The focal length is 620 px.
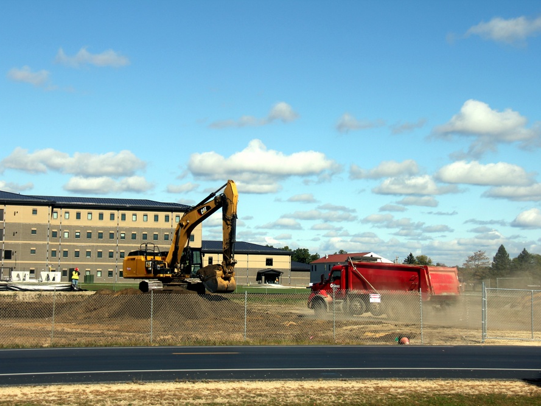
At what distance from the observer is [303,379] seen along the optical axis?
1565cm

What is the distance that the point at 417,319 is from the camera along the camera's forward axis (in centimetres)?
3358

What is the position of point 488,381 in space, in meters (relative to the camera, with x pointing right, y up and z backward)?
(5.50, -4.51, -15.74)

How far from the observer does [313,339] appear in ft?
81.7

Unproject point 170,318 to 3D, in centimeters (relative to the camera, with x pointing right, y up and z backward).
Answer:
(-505, -585, -3151)

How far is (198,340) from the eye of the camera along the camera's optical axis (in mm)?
23779

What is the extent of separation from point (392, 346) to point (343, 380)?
8.47 meters

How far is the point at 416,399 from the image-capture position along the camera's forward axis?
540 inches

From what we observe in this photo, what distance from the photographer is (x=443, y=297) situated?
3487 centimetres

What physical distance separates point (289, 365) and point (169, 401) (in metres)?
5.65

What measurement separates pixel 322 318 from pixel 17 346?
16.9m

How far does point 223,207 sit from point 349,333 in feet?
38.8

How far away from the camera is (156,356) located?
774 inches

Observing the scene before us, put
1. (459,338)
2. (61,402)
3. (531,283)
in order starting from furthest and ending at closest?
1. (531,283)
2. (459,338)
3. (61,402)

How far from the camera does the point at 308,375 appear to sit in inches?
640

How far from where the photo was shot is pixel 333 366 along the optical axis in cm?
1784

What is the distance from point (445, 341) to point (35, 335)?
16.8m

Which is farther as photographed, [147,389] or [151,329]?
[151,329]

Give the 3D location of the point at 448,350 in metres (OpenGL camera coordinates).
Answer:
(6.32, -5.26, -22.21)

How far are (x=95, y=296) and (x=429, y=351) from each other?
22.8m

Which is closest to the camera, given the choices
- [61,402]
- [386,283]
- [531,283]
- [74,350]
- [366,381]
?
[61,402]

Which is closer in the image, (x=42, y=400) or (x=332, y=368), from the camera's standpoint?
(x=42, y=400)

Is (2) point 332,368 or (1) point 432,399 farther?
(2) point 332,368
